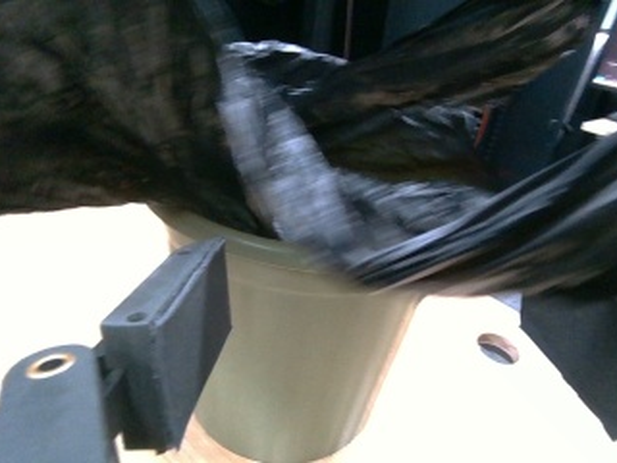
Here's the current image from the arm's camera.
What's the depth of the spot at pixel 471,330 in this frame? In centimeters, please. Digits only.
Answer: 46.2
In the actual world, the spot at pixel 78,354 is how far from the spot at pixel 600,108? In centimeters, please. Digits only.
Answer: 204.3
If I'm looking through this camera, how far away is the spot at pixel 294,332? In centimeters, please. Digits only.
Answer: 21.6
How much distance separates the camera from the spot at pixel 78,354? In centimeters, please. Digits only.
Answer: 6.7
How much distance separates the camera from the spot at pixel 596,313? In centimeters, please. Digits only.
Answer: 7.7
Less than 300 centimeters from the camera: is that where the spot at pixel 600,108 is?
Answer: yes
